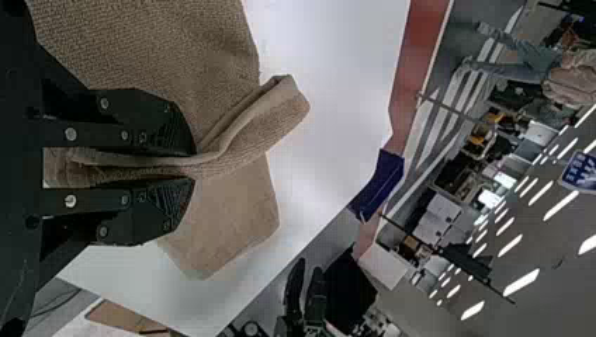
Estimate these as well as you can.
Distance of the towel @ (229, 228) from camera < 0.9 m? (Y/N)

Y

Need depth of the spot at pixel (591, 177) from the camera. (in meters)

about 2.53 m

Can you estimate how far the towel @ (229, 228) is from the spot at pixel (180, 243)? (in meters)

about 0.08 m

which is nearer, the spot at pixel (92, 285) or the spot at pixel (332, 135)

the spot at pixel (92, 285)

How far away does the spot at pixel (523, 219) sit from the point where this was shot? (in meters)

about 6.73 m

Which of the spot at pixel (180, 243) and the spot at pixel (422, 27) is the camera farther from?

the spot at pixel (422, 27)

Please tell me the depth of the spot at pixel (541, 308) as seen from the camera. (in meters)

about 4.47 m

